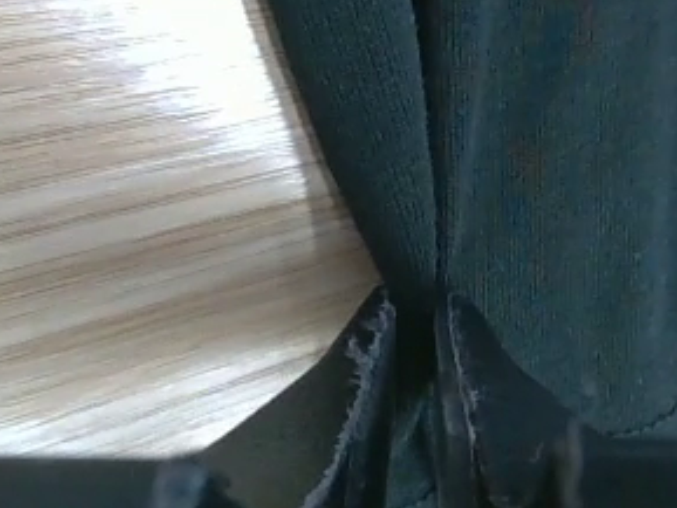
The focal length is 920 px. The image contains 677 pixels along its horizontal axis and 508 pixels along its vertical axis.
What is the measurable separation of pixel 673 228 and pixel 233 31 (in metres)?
0.109

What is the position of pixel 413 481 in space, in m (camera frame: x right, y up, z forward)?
(0.014, -0.040, 0.166)

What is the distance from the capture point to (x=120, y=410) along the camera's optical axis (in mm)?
135

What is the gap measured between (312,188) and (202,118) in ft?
0.069

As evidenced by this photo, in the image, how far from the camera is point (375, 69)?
0.129 meters

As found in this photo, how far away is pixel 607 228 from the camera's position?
0.173m

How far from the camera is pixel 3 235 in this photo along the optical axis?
0.115 meters

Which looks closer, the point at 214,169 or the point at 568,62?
the point at 214,169

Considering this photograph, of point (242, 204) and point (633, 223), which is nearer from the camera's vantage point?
point (242, 204)

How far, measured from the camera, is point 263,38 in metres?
0.121

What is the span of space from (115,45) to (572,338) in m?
0.110

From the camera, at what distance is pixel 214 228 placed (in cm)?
13.0

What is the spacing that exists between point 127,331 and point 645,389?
12.3cm

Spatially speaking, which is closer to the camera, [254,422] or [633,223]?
[254,422]

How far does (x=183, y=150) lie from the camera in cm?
12.2

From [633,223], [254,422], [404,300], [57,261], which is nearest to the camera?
[254,422]

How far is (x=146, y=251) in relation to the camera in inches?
4.96

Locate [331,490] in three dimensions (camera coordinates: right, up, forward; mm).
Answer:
(0, -18, 73)

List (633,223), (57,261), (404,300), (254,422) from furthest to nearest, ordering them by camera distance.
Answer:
1. (633,223)
2. (404,300)
3. (57,261)
4. (254,422)

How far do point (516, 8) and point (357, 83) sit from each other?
32 millimetres

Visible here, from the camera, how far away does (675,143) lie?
175mm

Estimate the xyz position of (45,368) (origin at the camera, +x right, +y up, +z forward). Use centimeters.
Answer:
(-3.8, -1.5, 12.6)

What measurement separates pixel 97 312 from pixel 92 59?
3.4cm
